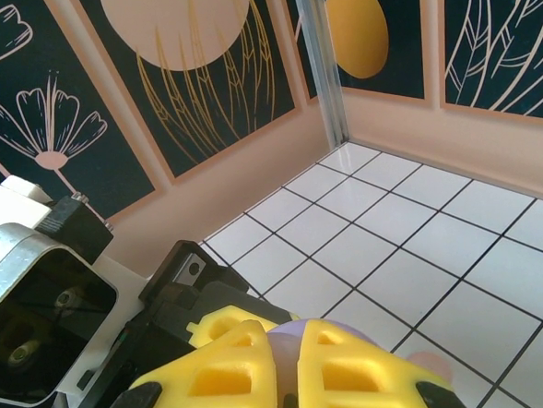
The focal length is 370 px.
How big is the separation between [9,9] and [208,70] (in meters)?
0.296

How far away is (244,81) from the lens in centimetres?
72.2

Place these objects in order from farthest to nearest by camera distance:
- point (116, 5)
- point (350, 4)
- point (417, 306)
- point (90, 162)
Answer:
point (350, 4)
point (90, 162)
point (116, 5)
point (417, 306)

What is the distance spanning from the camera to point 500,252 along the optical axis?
0.488 meters

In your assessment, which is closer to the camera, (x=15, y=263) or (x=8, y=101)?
(x=15, y=263)

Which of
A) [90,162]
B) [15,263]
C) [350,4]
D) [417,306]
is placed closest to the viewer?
[15,263]

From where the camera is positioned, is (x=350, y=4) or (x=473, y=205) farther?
(x=350, y=4)

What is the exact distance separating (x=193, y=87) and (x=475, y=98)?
481mm

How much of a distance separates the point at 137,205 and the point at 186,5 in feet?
1.177

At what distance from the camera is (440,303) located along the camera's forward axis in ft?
1.498

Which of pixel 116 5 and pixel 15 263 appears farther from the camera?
pixel 116 5

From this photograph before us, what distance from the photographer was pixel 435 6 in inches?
21.56

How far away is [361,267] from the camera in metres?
0.542

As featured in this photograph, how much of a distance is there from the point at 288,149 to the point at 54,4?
493 millimetres

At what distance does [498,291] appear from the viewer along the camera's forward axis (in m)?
0.445

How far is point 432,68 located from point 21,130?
657 mm

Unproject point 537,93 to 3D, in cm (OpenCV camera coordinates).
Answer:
(37.2, -15.4, 50.0)

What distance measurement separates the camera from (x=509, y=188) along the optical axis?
577mm

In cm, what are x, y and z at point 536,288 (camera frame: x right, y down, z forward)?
(32.4, 10.3, 43.3)

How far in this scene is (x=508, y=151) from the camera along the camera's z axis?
1.899 ft

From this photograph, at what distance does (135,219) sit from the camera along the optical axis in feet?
2.252

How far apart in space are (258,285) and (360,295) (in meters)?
0.162

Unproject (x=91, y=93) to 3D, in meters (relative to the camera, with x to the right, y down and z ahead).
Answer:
(-0.284, -0.174, 0.581)
